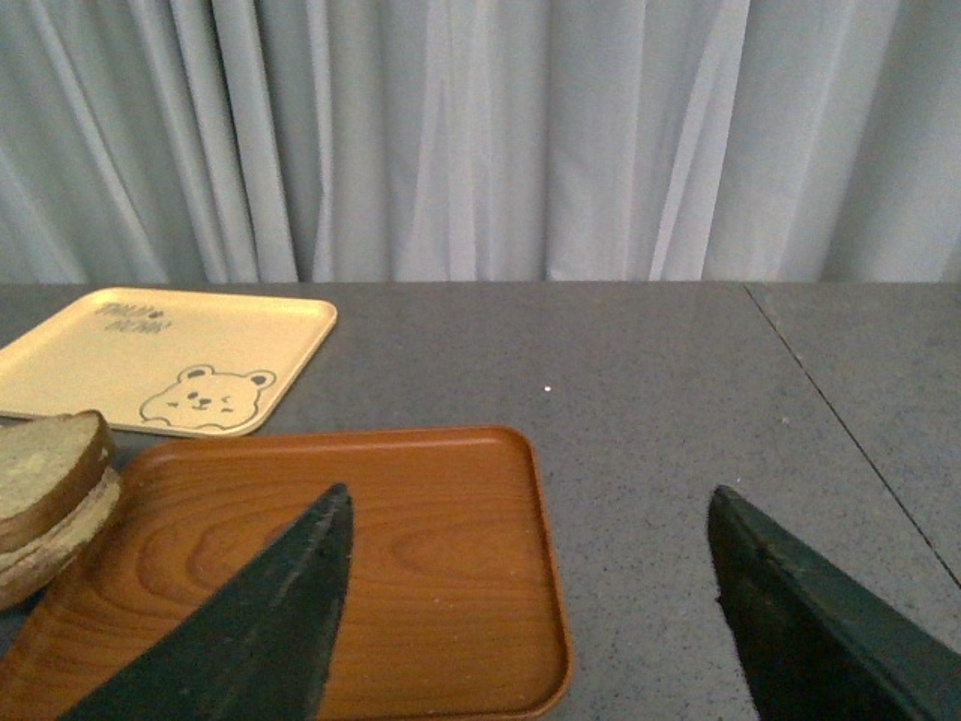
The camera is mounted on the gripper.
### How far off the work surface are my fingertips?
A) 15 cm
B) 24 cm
B)

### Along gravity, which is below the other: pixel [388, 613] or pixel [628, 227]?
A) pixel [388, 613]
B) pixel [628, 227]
A)

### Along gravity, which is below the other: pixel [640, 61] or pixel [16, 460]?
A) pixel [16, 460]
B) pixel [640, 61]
A)

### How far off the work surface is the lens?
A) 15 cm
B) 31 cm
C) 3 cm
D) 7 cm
B)

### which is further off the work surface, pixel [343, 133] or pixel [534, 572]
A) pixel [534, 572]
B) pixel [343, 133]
B)

